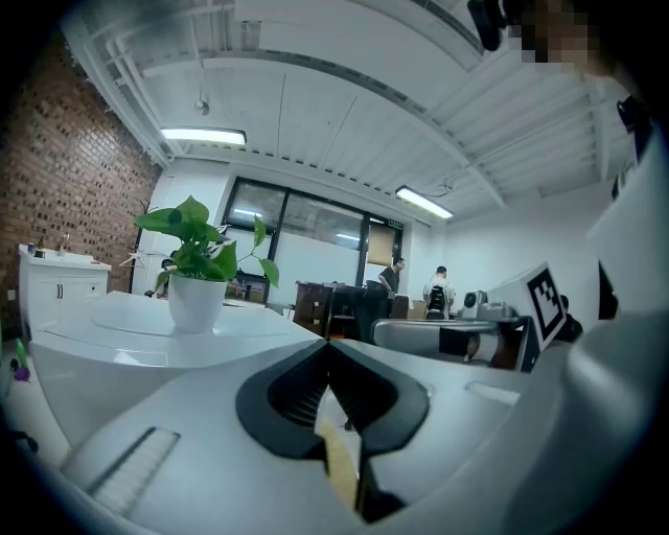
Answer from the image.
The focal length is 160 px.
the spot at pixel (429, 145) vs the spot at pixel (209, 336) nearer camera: the spot at pixel (209, 336)
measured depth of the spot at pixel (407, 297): 1.8 m
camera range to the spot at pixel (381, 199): 2.8 m
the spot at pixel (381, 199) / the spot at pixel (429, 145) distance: 1.3 m
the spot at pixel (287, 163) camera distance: 2.3 m
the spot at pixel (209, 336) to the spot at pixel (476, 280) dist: 3.7 m
